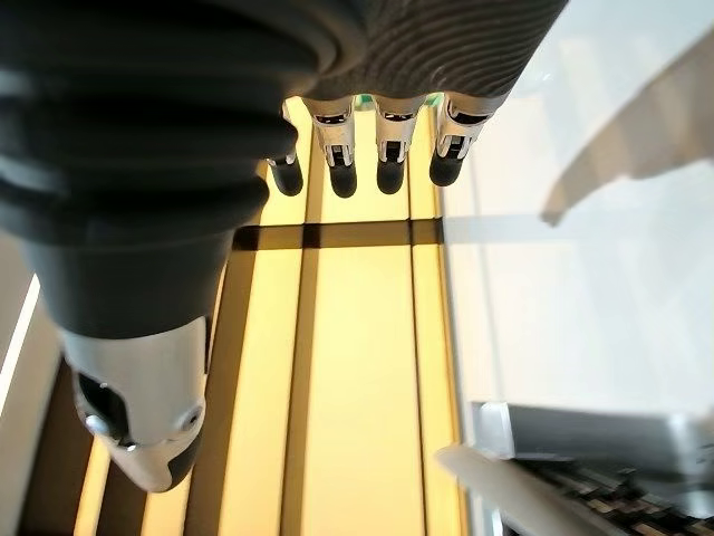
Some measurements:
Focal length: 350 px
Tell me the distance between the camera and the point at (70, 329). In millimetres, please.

60 mm.

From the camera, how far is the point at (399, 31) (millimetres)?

71 mm.

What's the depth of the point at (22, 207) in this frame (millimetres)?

49 mm.

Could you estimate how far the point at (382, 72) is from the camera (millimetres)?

81 mm.

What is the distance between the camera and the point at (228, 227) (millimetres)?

64 mm.

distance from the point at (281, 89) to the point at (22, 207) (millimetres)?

42 mm.

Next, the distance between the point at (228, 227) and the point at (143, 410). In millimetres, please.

39 mm.

